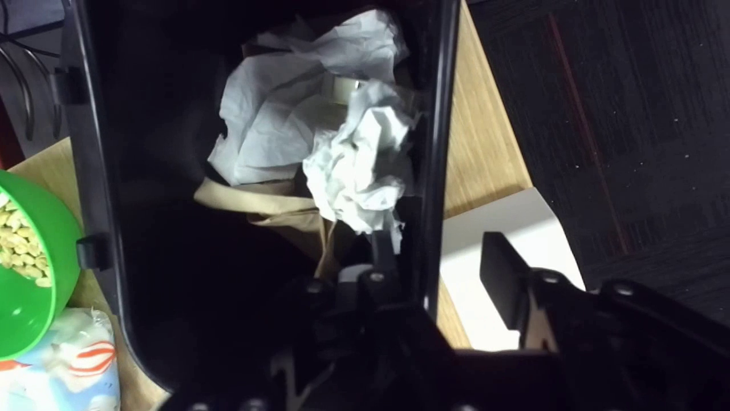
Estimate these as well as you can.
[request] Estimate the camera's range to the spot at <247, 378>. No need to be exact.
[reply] Around 85 mm.
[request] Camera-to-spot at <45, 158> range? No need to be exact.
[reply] 341 mm.
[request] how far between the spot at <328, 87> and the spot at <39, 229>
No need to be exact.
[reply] Around 229 mm.
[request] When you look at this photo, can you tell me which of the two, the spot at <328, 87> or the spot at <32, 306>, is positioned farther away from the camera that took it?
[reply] The spot at <32, 306> is the farther one.
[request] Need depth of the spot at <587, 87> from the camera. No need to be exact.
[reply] Roughly 1003 mm.
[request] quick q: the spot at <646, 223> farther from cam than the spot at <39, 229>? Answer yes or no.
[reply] yes
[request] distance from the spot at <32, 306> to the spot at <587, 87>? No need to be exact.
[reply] That's roughly 1105 mm.
